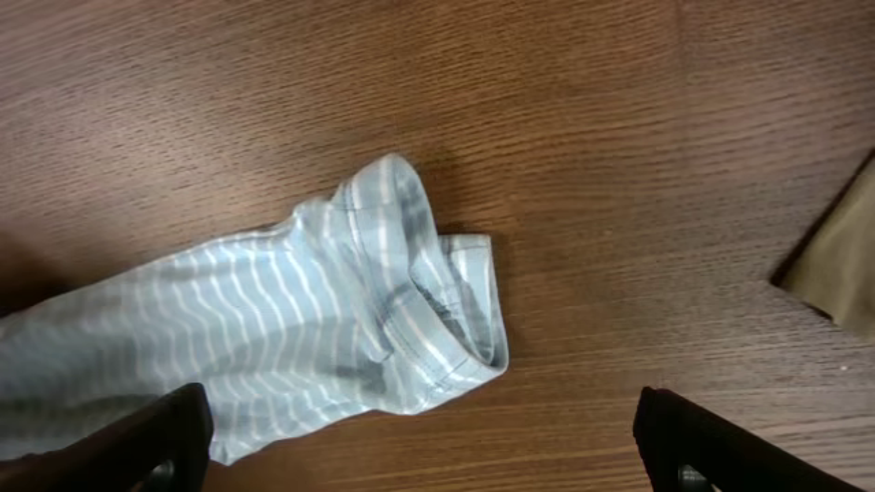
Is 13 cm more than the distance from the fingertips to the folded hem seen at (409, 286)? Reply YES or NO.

YES

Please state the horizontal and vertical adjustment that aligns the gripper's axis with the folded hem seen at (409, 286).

left 1.1 cm; down 2.6 cm

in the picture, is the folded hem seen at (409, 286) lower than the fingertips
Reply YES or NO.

NO

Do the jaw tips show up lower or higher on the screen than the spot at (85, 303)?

lower

